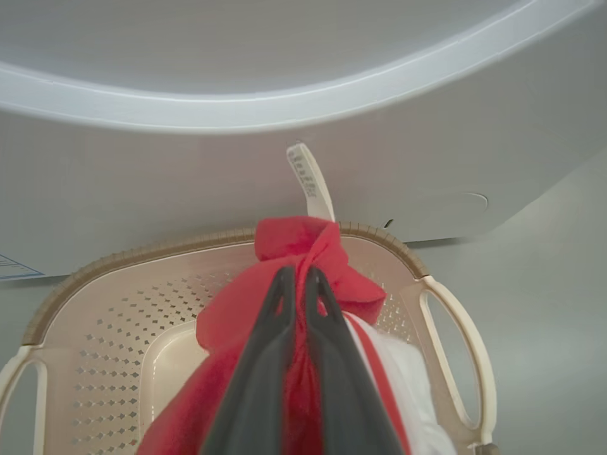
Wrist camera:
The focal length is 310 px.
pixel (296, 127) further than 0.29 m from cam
No

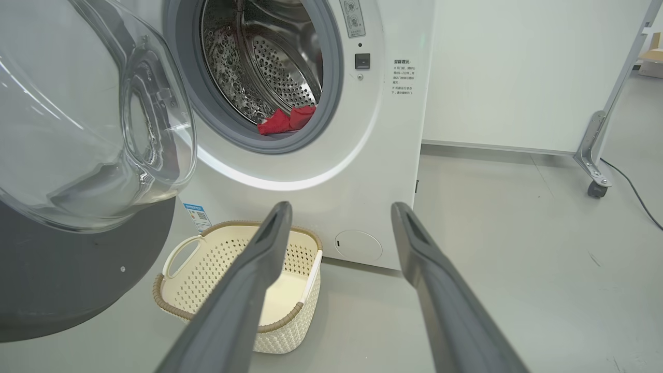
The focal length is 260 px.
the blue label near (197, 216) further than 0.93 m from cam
No

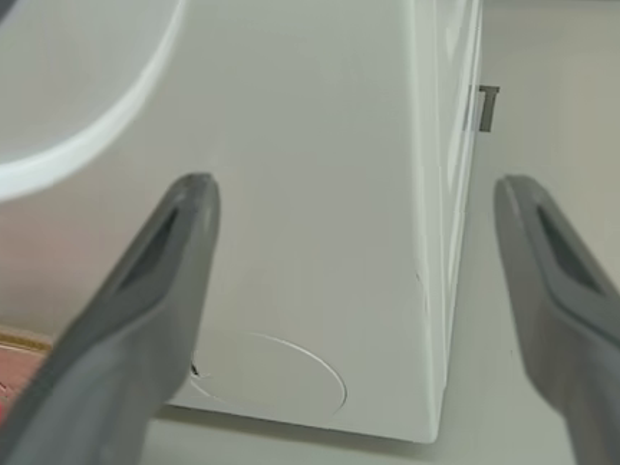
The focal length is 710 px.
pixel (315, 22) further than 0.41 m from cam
No

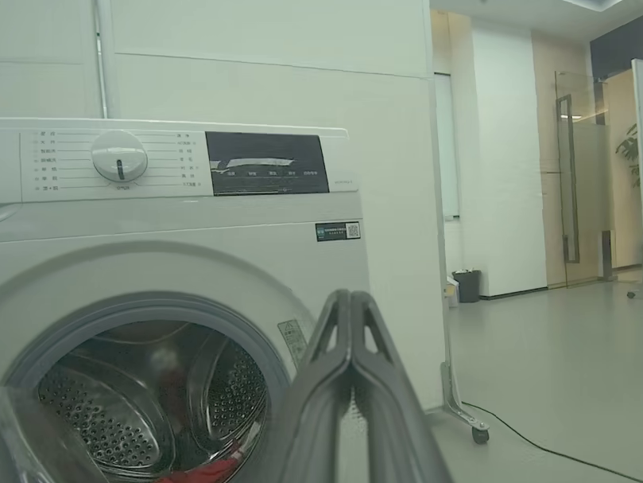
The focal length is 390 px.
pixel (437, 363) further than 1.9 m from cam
No

